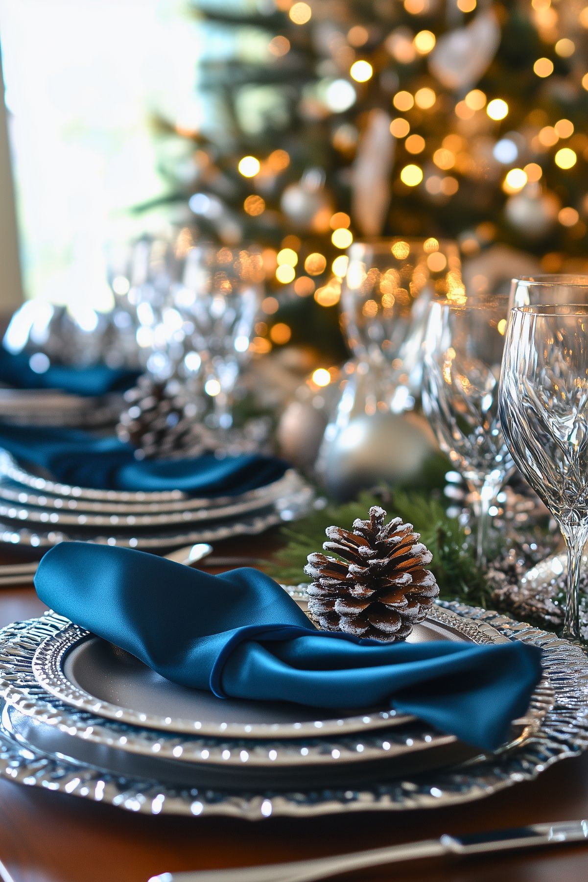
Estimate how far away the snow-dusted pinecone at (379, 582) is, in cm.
45.0
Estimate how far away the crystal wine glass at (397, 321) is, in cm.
87.0
